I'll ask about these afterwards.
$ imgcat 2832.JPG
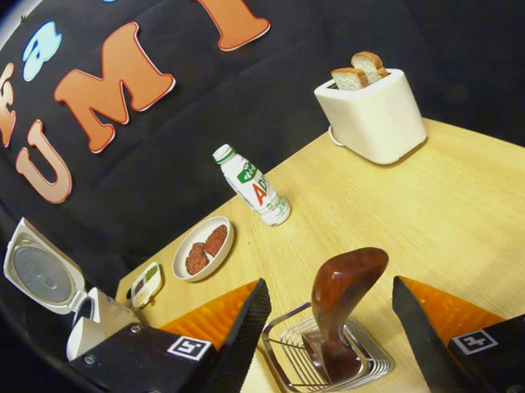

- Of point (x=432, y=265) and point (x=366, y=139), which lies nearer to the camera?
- point (x=432, y=265)
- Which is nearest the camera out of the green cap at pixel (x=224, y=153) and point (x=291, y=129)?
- the green cap at pixel (x=224, y=153)
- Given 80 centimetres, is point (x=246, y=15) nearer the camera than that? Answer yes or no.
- yes
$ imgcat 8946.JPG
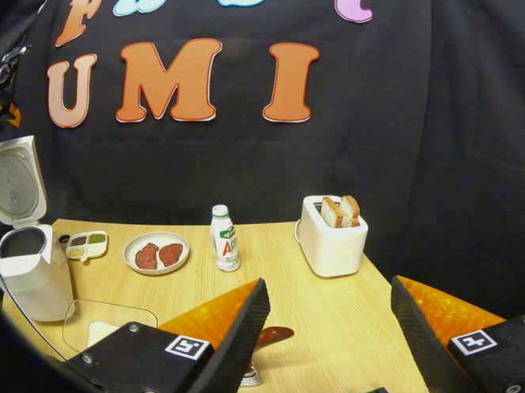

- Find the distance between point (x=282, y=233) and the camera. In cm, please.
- approximately 80 centimetres
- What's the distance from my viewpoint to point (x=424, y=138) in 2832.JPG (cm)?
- approximately 36 centimetres
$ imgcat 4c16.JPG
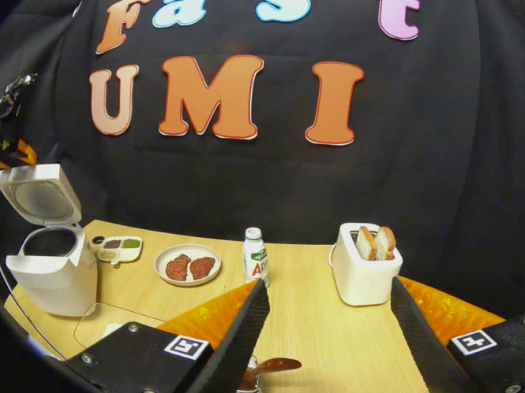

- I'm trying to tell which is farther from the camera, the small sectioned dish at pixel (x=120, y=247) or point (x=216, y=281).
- the small sectioned dish at pixel (x=120, y=247)
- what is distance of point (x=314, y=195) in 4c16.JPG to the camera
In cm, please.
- approximately 82 centimetres
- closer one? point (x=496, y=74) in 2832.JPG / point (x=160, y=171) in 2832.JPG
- point (x=496, y=74) in 2832.JPG
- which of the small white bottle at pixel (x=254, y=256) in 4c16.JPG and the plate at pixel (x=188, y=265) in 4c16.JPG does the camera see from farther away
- the plate
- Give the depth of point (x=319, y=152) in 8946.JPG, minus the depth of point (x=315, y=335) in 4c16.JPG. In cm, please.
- 37 centimetres
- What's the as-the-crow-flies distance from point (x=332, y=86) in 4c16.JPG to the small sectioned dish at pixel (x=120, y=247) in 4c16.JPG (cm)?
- approximately 92 centimetres
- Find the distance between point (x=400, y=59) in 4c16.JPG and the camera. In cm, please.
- approximately 58 centimetres
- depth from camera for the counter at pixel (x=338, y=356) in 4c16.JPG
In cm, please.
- approximately 38 centimetres
